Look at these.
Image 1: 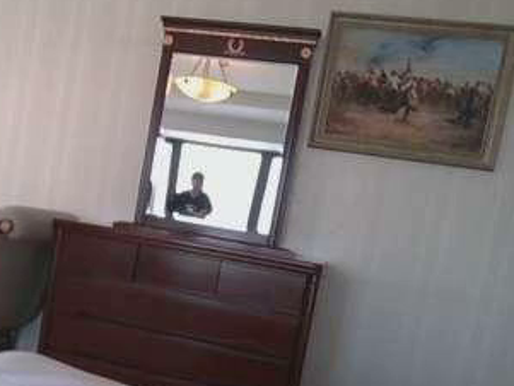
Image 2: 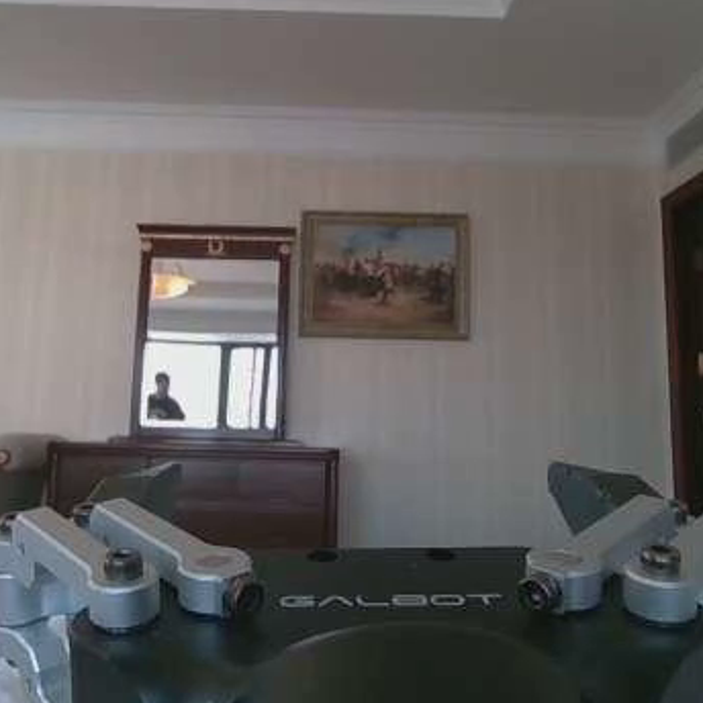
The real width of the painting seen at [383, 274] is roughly 0.82 m.
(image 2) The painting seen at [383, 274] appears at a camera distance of 3.88 m.
